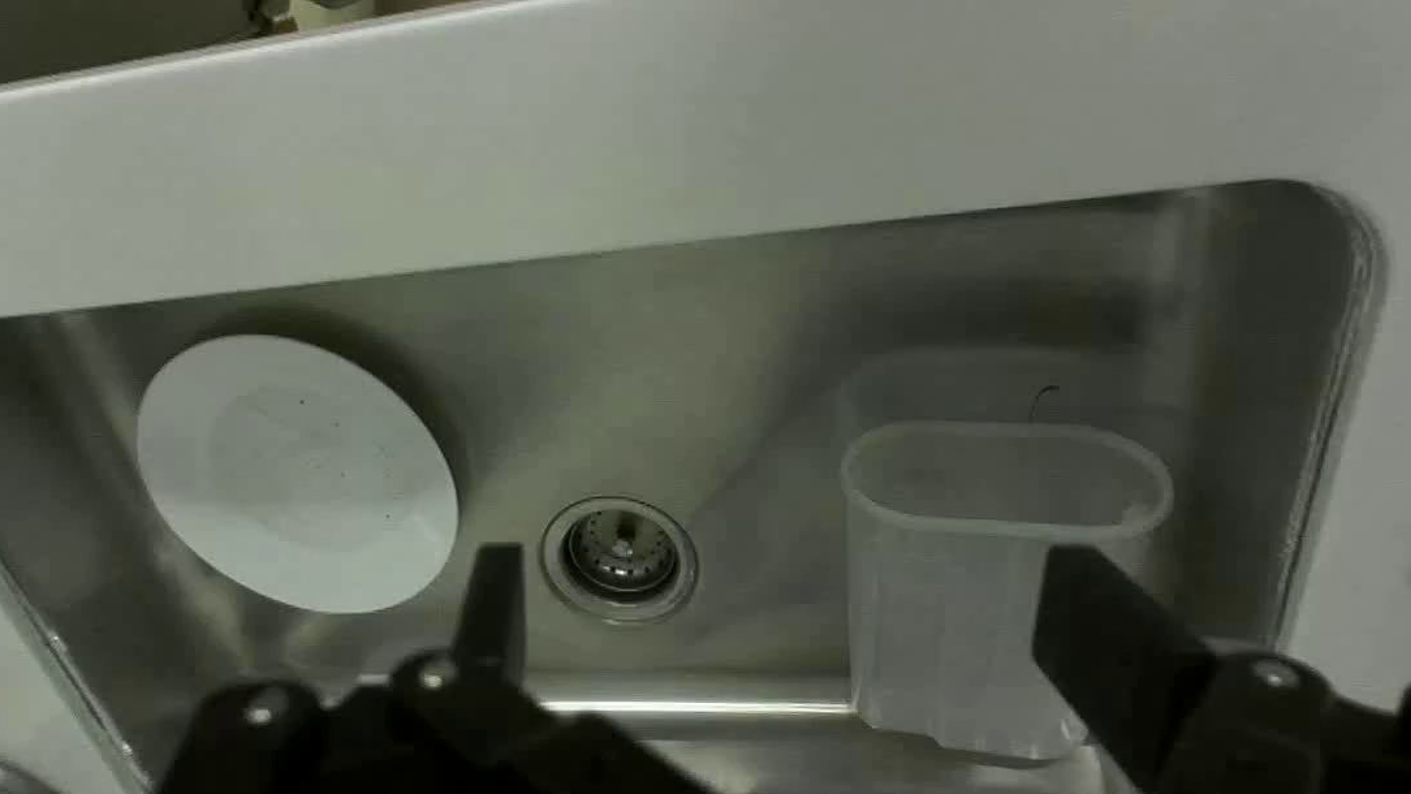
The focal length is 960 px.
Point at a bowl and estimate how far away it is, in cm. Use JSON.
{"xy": [300, 477], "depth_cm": 68.8}
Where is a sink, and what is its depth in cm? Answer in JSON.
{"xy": [643, 365], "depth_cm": 59.3}
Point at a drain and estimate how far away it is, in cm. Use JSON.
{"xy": [620, 553], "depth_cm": 69.1}
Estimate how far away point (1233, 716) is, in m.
0.103
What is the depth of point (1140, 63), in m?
0.321
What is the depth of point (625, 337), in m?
0.583
